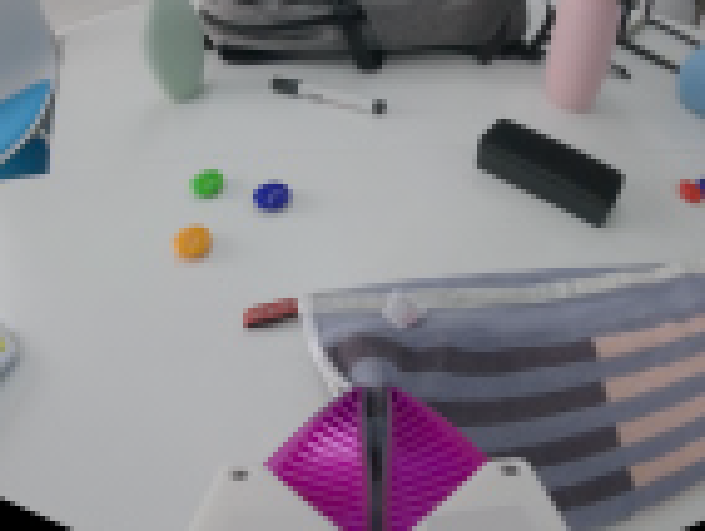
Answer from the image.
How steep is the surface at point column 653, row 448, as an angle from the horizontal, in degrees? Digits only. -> 4
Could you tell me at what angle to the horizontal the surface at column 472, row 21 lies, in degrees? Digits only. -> 87
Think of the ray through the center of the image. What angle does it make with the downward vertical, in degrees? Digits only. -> 40
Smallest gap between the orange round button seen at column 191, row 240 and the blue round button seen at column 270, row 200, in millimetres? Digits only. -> 48
